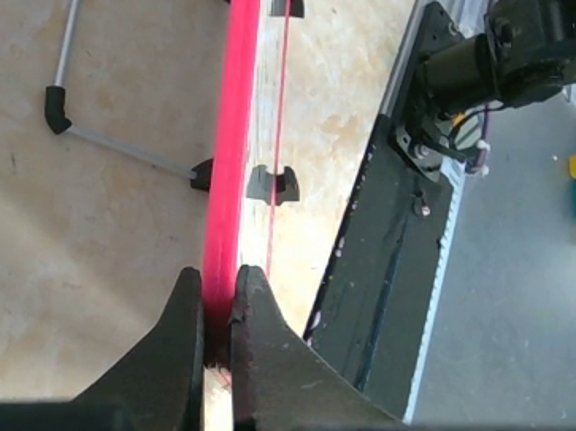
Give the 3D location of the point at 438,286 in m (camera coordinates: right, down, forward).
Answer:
(0.129, 0.061, 0.613)

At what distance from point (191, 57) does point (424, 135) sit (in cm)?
26.4

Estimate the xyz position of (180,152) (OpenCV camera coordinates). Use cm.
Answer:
(-6.9, -4.0, 42.6)

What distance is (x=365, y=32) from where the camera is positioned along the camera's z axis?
615 millimetres

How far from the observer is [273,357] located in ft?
0.309

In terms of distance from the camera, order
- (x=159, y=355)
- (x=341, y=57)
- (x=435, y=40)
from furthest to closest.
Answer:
(x=435, y=40)
(x=341, y=57)
(x=159, y=355)

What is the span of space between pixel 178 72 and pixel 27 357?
0.204 meters

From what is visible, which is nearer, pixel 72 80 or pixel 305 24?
pixel 72 80

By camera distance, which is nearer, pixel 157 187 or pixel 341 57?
pixel 157 187

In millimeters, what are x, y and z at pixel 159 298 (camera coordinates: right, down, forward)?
(-75, 48, 394)

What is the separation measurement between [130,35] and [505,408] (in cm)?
48.4

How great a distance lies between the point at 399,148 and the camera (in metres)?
0.607

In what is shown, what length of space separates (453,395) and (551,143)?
0.412 meters

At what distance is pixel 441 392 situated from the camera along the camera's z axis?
1.924 feet

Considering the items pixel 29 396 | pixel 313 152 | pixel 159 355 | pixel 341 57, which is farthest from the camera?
pixel 341 57

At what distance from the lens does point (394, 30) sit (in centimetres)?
65.0

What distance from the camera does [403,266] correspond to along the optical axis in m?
0.580

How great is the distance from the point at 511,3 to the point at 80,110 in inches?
14.68

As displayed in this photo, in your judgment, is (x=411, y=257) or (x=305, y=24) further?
(x=411, y=257)

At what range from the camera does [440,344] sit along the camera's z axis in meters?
0.598

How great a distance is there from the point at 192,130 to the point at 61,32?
104 mm

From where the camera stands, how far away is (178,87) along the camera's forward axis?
1.424ft

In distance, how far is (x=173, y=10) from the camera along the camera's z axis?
44.3 cm
